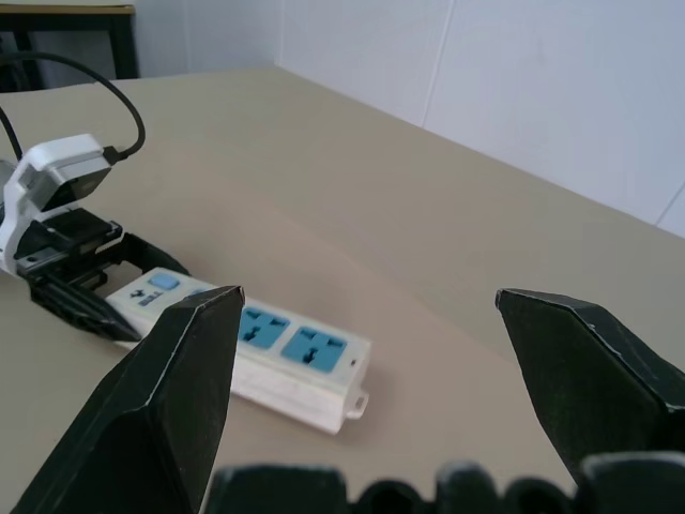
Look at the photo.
Estimate how far from the lens the spot at column 427, row 258 is.
0.447 metres
Report the depth value at the strip at column 282, row 345.
0.270 metres
Report the depth value at the spot at column 382, row 97.
0.835 metres
What's the distance from my viewpoint to the spot at column 316, row 239?
0.447 metres
How far does the spot at column 109, row 263 sit from the spot at column 411, row 292?
0.257 metres
Which of the spot at column 411, row 292 and the spot at column 78, row 240 is at the greater distance from the camera?
The spot at column 411, row 292
